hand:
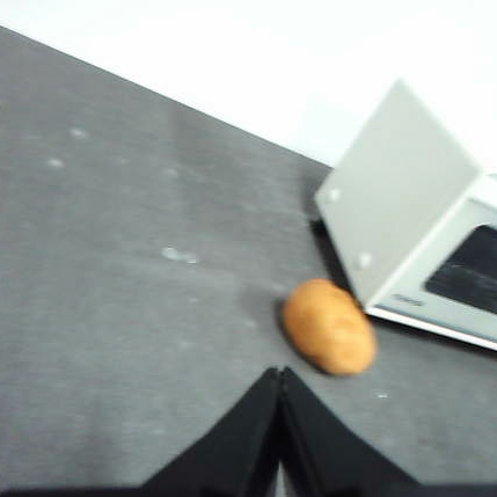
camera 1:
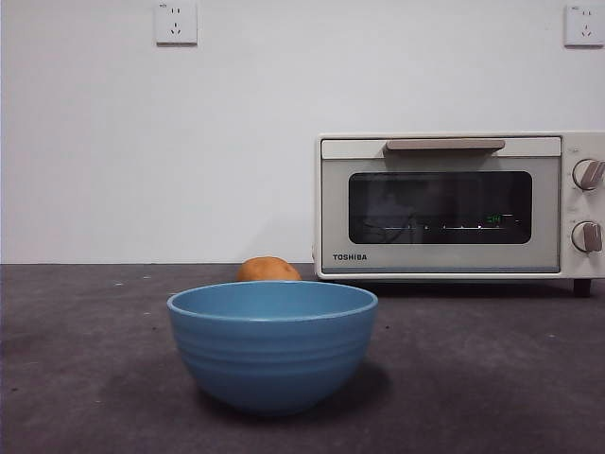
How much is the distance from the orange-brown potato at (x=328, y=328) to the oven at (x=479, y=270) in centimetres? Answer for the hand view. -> The real-world distance between the orange-brown potato at (x=328, y=328) and the oven at (x=479, y=270) is approximately 17.6 cm.
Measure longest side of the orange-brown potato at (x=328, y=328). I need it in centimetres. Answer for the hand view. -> The longest side of the orange-brown potato at (x=328, y=328) is approximately 9.4 cm.
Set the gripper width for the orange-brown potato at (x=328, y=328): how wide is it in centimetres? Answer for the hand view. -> In reality, the orange-brown potato at (x=328, y=328) is 6.7 cm wide.
